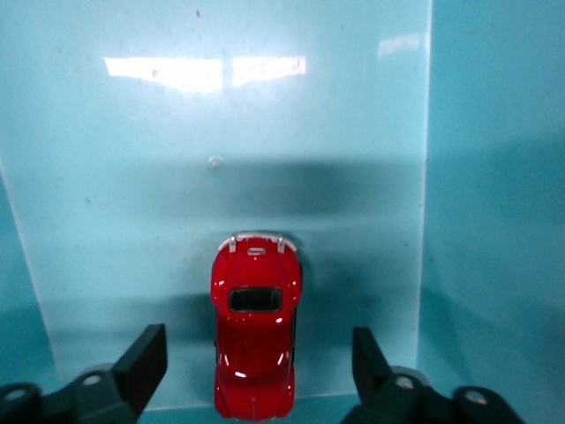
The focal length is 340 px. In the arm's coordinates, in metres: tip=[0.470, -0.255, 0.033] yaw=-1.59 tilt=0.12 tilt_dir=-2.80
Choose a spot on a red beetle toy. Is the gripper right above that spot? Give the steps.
Red beetle toy: pixel (256, 289)
Where the gripper would land: (262, 335)
Offset right in the image: about -0.001 m
Offset up in the image: about 0.024 m
Image right, in the arm's axes = (cos(yaw), sin(yaw)) = (cos(-1.59), sin(-1.59)) = (-0.019, -1.000)
Image up, in the arm's axes = (-sin(yaw), cos(yaw)) = (1.000, -0.019)
Move = offset right * image right + offset up * image up = -0.001 * (-0.019, -1.000) + 0.024 * (1.000, -0.019) = (0.024, 0.001) m
Target = tip + move = (0.470, -0.255) + (0.024, 0.001) = (0.494, -0.254) m
Length of the move = sqrt(0.024^2 + 0.001^2) = 0.024 m
Lined up (within 0.02 m)? 0.024 >= 0.02, so no
